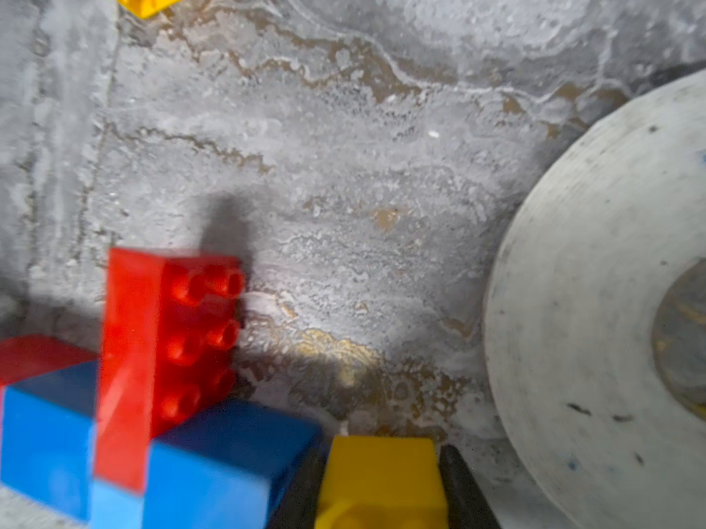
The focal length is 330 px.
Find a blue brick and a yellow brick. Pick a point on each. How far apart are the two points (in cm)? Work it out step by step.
Blue brick: pixel (48, 431), depth ≈ 10.3 cm
Yellow brick: pixel (382, 501), depth ≈ 7.8 cm
Difference across the image ≈ 10.3 cm
Depth difference = 10.3 - 7.8 = 2.5 cm
Distance = √(difference across the image² + depth difference²) = √(10.3² + 2.5²) = 10.6 cm
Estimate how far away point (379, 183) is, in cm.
10.8
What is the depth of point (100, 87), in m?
0.131
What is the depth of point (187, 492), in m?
0.091
